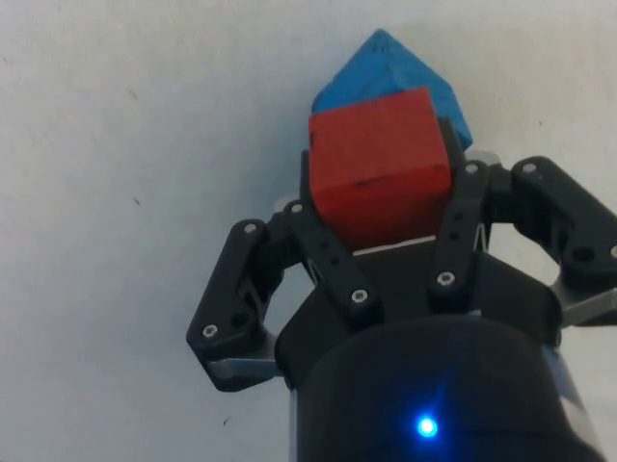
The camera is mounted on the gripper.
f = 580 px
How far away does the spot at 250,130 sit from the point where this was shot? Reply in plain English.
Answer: Approximately 30.4 cm.
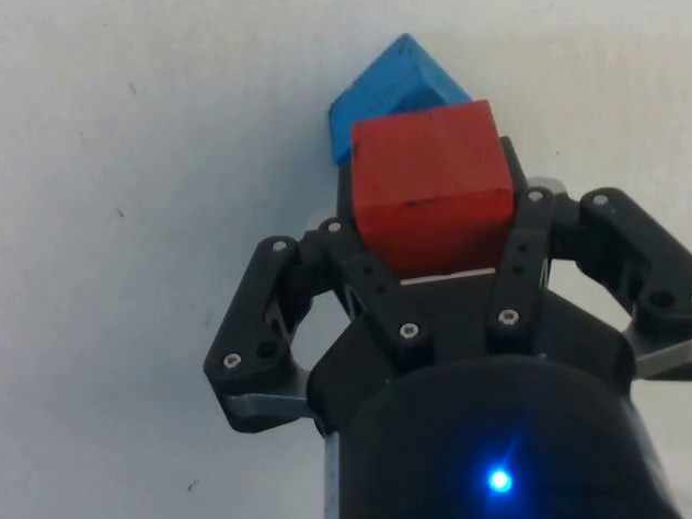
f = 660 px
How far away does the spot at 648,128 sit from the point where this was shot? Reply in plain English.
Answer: Approximately 33.2 cm.
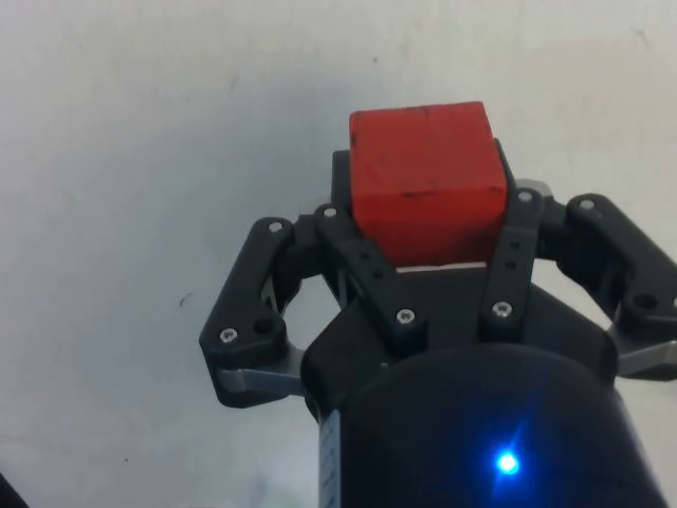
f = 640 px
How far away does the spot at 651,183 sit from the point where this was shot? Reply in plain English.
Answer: Approximately 42.2 cm.
